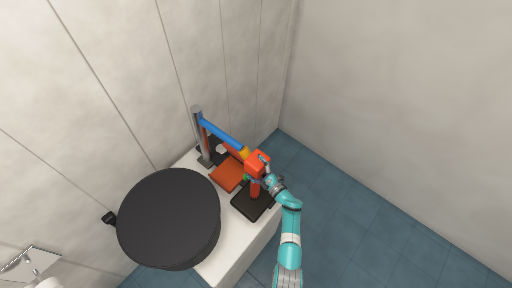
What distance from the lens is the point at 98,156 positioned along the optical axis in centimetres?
106.2

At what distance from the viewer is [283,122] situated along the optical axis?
8.585ft

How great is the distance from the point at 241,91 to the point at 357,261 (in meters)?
1.625

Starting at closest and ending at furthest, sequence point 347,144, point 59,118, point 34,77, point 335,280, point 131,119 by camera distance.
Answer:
1. point 34,77
2. point 59,118
3. point 131,119
4. point 335,280
5. point 347,144

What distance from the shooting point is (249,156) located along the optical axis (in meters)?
1.029

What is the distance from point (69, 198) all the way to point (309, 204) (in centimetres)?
178.8

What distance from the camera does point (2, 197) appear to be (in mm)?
843

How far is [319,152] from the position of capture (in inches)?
100.08

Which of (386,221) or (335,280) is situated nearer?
(335,280)

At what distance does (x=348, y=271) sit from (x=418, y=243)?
2.216 ft

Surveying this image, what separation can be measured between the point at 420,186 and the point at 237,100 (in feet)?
5.110

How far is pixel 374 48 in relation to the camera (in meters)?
1.507

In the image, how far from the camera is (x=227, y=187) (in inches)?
54.57

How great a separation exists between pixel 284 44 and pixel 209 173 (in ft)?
3.462

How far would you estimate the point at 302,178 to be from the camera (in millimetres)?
2422

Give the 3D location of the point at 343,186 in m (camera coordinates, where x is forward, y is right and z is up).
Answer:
(2.391, 0.829, -0.403)

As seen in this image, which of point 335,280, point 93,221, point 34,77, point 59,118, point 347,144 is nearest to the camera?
point 34,77

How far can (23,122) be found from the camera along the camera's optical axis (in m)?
0.766

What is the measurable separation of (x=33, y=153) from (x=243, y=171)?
2.985 feet

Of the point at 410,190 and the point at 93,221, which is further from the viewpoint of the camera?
the point at 410,190

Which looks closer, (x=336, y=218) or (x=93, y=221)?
(x=93, y=221)

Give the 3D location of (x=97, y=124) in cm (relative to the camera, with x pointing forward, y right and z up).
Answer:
(97.1, -61.0, 7.5)

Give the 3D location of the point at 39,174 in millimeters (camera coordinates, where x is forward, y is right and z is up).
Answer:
(900, -773, -109)
